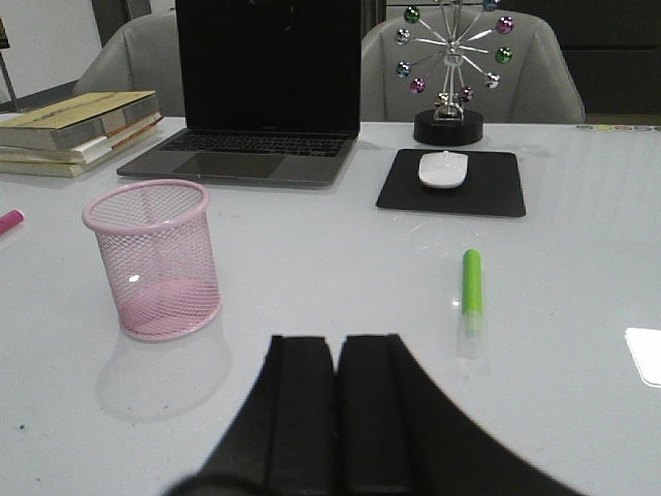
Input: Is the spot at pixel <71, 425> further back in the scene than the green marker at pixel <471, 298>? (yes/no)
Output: No.
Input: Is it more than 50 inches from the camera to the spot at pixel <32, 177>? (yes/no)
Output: No.
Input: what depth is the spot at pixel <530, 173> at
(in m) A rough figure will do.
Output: 0.66 metres.
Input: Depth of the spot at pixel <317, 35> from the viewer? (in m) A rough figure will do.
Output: 0.77 metres.
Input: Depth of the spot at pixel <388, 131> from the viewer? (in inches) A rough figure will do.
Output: 33 inches.
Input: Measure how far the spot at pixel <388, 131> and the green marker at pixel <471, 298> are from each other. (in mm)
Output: 492 millimetres.
